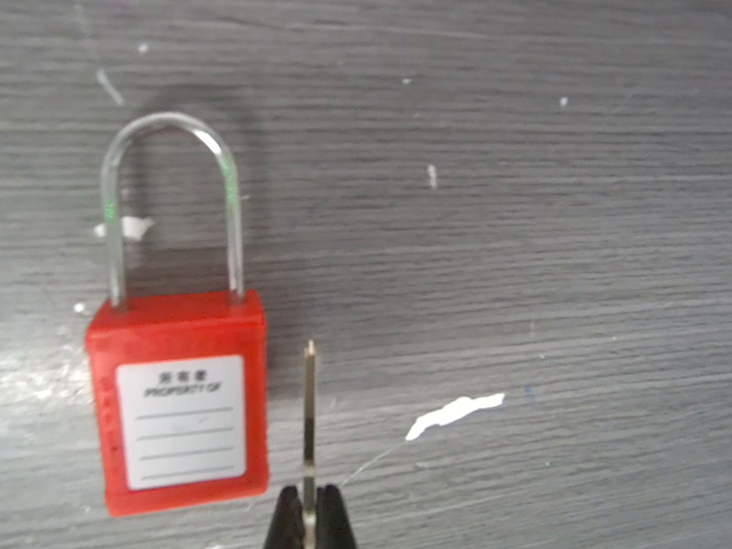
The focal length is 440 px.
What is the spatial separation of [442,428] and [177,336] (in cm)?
9.2

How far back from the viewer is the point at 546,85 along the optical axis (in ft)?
0.418

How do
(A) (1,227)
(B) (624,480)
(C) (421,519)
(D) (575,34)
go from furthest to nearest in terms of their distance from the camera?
(B) (624,480) → (C) (421,519) → (D) (575,34) → (A) (1,227)

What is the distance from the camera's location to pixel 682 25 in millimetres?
136

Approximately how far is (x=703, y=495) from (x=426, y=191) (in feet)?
0.573

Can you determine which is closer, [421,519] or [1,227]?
[1,227]

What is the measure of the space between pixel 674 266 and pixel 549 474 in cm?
7.9

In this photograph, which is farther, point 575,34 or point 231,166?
point 575,34

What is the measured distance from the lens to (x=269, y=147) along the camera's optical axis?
0.351 feet

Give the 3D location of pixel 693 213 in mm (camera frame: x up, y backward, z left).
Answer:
(19, -157, -104)

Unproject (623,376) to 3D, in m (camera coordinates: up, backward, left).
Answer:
(-0.033, -0.168, -0.088)

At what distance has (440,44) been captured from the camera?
0.114 meters

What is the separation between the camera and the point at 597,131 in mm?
137

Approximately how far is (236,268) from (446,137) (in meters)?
0.065

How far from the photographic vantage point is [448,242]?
0.131 meters

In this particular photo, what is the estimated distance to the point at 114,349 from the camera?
8.8cm

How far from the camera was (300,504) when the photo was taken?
0.087 metres
